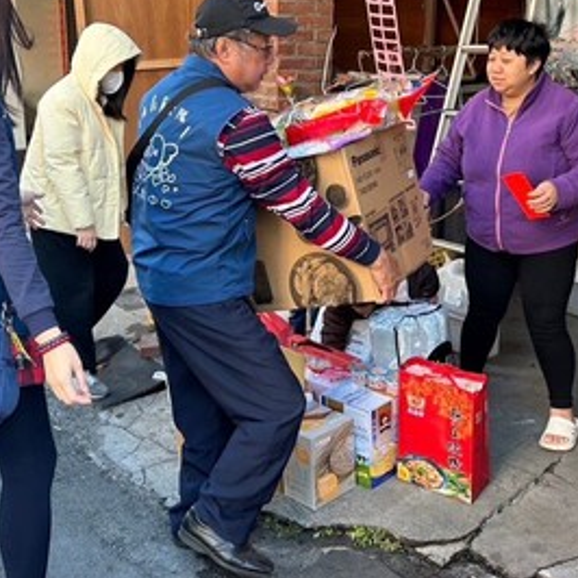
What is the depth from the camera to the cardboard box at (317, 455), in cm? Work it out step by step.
Edges: (314, 418), (314, 511)
Physical size parallel to the image plane ≈ 34.4 cm
Apparent size = 511 − 418 = 93 px
Focal length ≈ 860 px
Distance = focal length × physical size ÷ apparent size = 860 × 34.4 ÷ 93 = 318.1 cm
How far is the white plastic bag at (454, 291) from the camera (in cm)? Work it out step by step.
Edges: (456, 258), (458, 316)
Physical size parallel to the image plane ≈ 30.5 cm
Apparent size = √((458 − 456)² + (316 − 258)²) = 58 px
Distance = focal length × physical size ÷ apparent size = 860 × 30.5 ÷ 58 = 452.2 cm
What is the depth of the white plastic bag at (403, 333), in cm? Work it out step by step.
Edges: (368, 336), (449, 336)
Physical size parallel to the image plane ≈ 34.9 cm
Apparent size = 449 − 368 = 81 px
Distance = focal length × physical size ÷ apparent size = 860 × 34.9 ÷ 81 = 370.5 cm
